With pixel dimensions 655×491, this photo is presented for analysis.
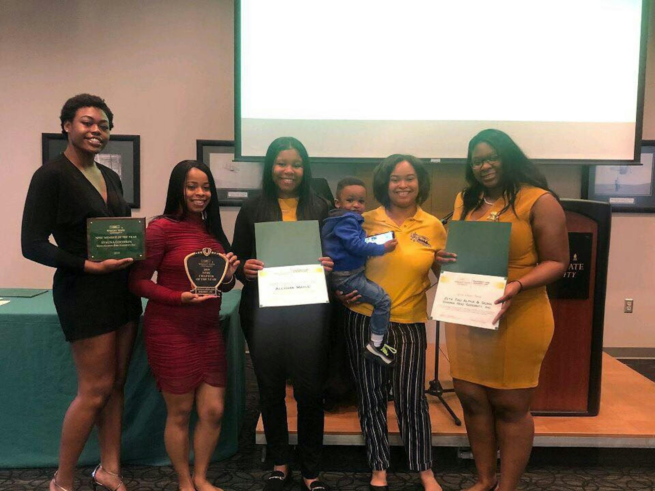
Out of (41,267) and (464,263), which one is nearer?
(464,263)

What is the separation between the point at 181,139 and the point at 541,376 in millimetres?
2943

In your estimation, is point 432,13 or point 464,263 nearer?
point 464,263

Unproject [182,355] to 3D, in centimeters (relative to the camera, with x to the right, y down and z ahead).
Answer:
(-56, 43, 179)

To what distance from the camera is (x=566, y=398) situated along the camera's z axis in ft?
7.91

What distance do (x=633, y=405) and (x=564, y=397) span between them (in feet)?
1.51

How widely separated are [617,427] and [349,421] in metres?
1.32

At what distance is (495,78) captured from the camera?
3.14 metres

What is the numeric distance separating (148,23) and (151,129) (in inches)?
30.7

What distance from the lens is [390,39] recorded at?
10.2ft

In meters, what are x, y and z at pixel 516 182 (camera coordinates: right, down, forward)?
(0.70, -0.23, 1.71)

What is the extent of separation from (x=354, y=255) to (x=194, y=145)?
2241mm

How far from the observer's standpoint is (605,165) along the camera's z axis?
3.43 metres

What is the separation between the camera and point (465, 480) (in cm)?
216

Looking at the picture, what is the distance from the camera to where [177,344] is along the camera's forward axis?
179cm

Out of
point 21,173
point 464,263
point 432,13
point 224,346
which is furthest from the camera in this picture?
point 21,173

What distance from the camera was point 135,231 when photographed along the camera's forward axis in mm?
1663

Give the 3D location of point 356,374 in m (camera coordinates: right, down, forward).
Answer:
(0.12, 0.55, 1.97)

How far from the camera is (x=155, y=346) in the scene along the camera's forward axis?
5.90 feet

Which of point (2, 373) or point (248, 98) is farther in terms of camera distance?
point (248, 98)

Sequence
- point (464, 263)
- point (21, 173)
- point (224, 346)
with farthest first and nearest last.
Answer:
point (21, 173) → point (224, 346) → point (464, 263)

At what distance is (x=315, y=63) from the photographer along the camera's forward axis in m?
3.12

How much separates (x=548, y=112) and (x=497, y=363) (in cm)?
213
